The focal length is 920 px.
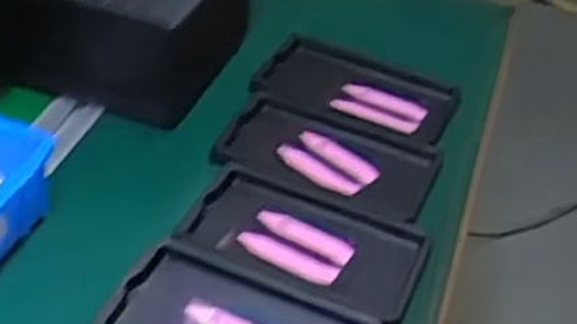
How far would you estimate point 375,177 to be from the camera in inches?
27.88

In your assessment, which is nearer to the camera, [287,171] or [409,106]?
[287,171]

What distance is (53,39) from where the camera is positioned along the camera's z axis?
0.717 meters

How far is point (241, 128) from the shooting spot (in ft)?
2.402

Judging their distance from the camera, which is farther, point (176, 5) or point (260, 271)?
point (176, 5)

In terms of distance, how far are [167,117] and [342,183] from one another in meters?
0.167

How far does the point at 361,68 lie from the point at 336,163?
0.125 meters

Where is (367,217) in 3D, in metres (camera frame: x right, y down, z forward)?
(0.056, 0.039, 0.665)

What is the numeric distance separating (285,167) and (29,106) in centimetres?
23.7

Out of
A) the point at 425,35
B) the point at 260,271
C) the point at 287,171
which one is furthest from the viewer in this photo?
the point at 425,35

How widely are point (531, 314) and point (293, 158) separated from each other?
0.742 metres

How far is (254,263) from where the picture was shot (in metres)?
0.623

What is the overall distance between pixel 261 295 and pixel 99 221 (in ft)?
0.648

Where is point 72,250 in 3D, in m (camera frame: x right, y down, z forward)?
(-0.173, 0.071, 0.737)

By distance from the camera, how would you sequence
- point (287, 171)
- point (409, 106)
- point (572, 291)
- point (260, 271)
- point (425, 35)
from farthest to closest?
point (572, 291)
point (425, 35)
point (409, 106)
point (287, 171)
point (260, 271)

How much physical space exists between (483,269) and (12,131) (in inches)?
31.94

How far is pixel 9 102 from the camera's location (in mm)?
783

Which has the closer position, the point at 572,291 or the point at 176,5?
the point at 176,5

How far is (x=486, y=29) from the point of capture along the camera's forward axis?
106.4 centimetres

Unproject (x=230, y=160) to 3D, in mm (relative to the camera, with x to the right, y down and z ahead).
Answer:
(-43, -1, 695)

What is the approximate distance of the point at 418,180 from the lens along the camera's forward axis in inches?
27.50

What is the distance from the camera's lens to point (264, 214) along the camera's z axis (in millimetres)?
663

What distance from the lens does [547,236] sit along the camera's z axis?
1.245 metres
